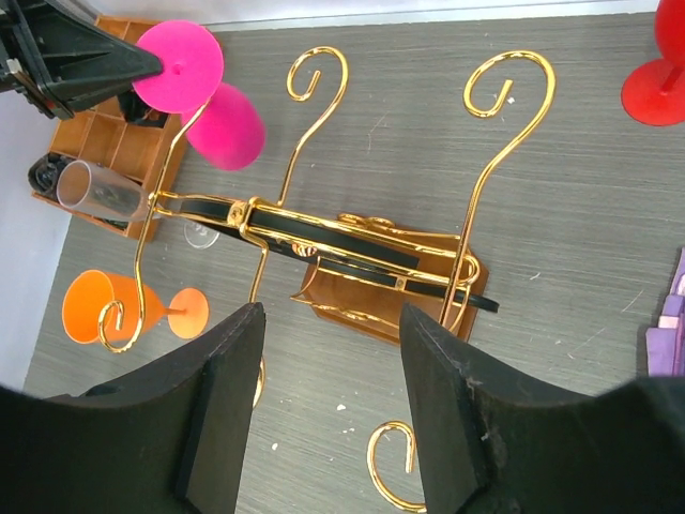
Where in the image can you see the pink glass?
[203, 96]

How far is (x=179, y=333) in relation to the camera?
62.5 cm

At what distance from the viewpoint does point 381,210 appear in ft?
1.755

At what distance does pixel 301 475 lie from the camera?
52.1cm

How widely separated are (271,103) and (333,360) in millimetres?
386

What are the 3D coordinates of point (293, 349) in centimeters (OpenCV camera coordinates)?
(-5.6, 11.5, 55.2)

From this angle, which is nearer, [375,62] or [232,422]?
[232,422]

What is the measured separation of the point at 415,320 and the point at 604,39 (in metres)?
0.514

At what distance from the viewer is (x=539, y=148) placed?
474 mm

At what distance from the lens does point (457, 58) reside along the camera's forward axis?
0.528 m

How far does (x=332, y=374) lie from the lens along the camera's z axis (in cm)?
52.6

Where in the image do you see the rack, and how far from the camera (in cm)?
(353, 241), 24.0 cm

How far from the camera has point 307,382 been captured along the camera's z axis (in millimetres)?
537

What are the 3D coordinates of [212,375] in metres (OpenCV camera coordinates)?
(-0.026, 0.024, 0.089)

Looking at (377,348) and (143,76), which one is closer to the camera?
(143,76)

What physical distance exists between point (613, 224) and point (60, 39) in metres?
0.526

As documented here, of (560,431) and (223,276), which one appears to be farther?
(223,276)

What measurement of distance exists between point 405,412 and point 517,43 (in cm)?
46.0

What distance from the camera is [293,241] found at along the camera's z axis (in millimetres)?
243
